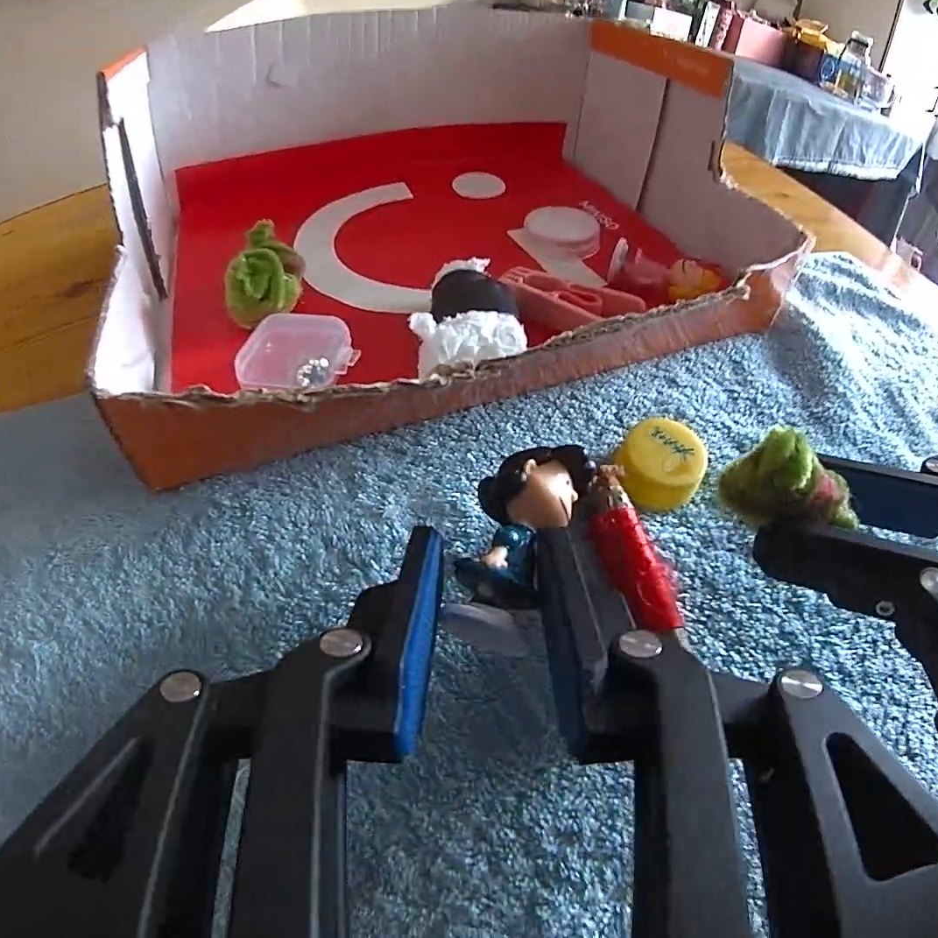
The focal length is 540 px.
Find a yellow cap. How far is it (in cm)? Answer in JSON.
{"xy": [660, 457], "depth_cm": 16.4}
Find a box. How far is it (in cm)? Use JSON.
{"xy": [641, 105], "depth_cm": 27.6}
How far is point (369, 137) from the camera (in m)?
0.289
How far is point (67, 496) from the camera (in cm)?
14.2
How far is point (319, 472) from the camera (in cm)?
16.4
